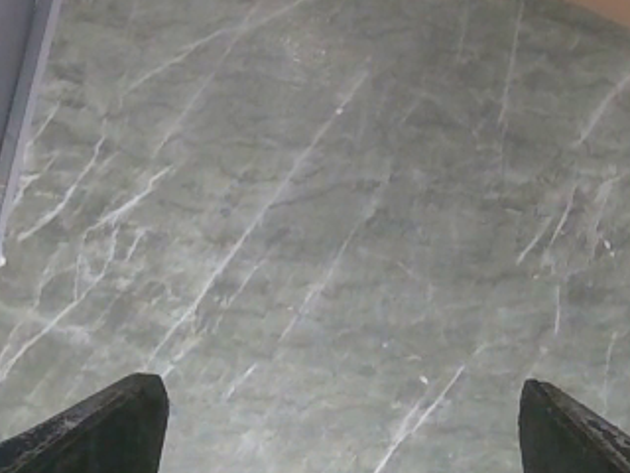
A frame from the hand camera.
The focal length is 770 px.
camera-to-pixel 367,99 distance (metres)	0.33
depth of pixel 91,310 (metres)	0.33
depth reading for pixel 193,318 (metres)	0.33
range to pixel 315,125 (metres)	0.33
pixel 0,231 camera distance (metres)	0.33
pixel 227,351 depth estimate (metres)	0.33
